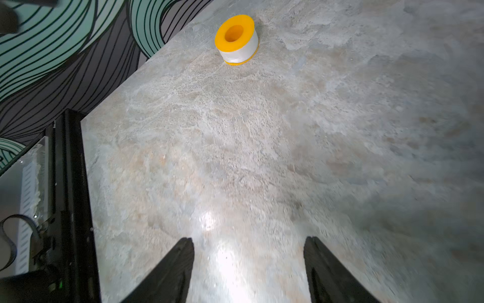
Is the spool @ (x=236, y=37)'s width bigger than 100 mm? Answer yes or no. No
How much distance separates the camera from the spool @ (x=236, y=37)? 237 mm
